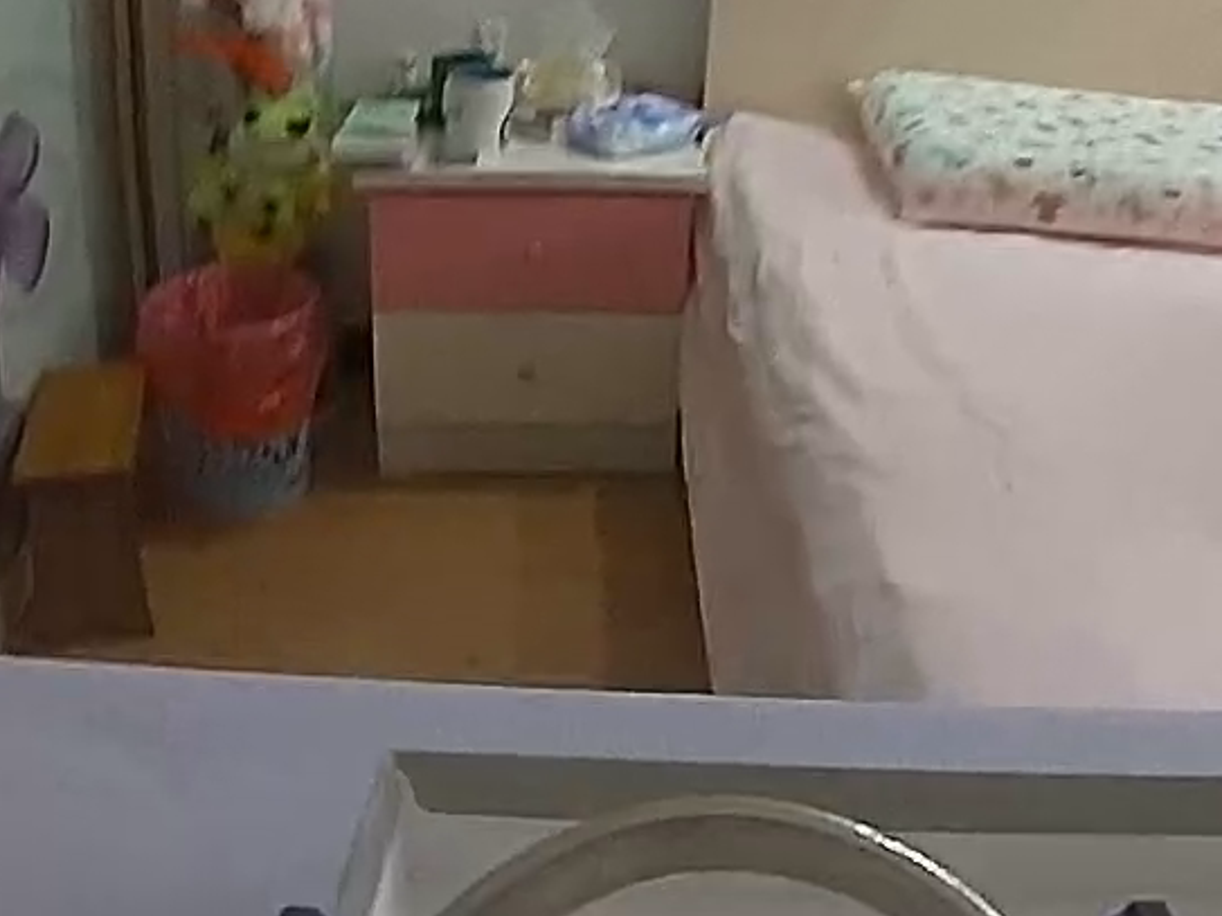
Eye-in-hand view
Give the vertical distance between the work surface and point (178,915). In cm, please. 0.0 centimeters.
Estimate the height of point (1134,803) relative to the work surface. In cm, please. 2.8 centimeters.
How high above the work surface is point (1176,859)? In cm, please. 1.6 centimeters.
